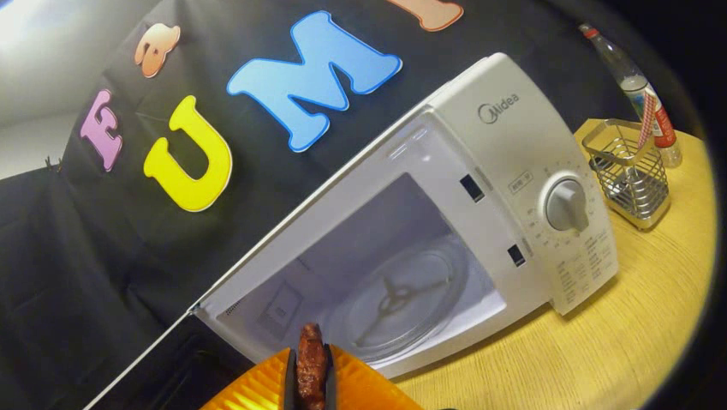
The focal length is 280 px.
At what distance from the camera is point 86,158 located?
687mm

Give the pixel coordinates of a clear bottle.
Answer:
(644, 98)

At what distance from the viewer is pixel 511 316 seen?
0.228 m

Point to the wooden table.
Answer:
[576, 372]

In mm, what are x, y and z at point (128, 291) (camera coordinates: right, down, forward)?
(-830, 335, 698)

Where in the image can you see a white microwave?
[524, 148]

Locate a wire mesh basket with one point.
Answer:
(631, 175)

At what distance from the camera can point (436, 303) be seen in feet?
1.027

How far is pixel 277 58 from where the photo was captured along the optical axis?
1.859 feet

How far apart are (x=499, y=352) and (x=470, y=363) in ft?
0.112

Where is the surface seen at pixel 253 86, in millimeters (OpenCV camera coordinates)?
(-246, -339, 588)

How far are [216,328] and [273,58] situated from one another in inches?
25.63

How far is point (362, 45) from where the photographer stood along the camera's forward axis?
1.773 feet

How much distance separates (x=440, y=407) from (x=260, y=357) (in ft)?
0.720

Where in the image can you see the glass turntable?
(396, 299)

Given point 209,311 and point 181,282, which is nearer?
point 209,311

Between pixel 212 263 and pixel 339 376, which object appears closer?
pixel 339 376

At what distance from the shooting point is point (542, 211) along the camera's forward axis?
0.171 m

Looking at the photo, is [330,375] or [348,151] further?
[348,151]

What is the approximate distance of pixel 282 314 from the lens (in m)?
0.396

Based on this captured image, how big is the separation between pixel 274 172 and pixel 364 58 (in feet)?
1.219

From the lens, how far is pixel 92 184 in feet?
2.305
